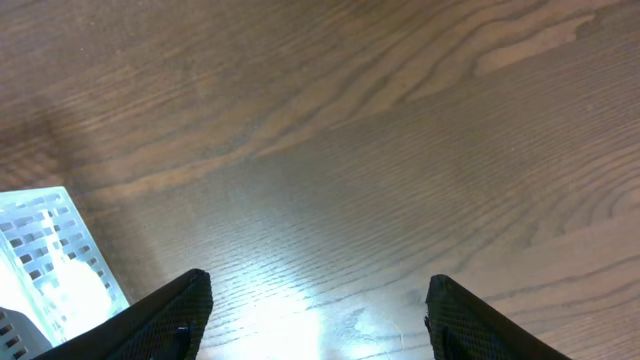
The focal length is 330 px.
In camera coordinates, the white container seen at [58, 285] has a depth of 258 mm.
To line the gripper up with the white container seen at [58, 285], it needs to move 208 mm to the left.
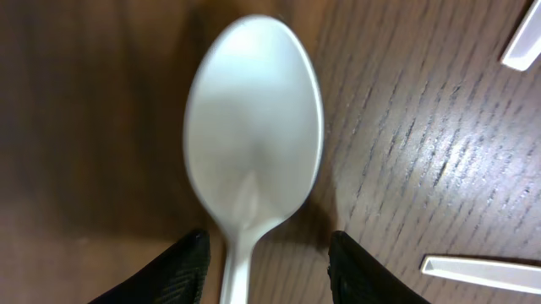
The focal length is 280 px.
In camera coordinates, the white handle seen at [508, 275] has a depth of 100 mm.
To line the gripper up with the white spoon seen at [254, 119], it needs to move 4 mm to the left.
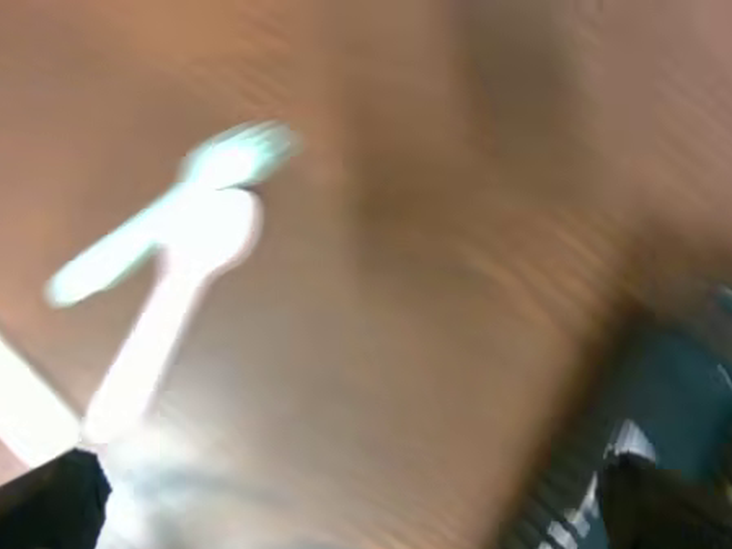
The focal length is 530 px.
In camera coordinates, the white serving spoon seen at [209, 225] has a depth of 328 mm.
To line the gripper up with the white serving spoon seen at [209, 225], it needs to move 85 mm to the left.
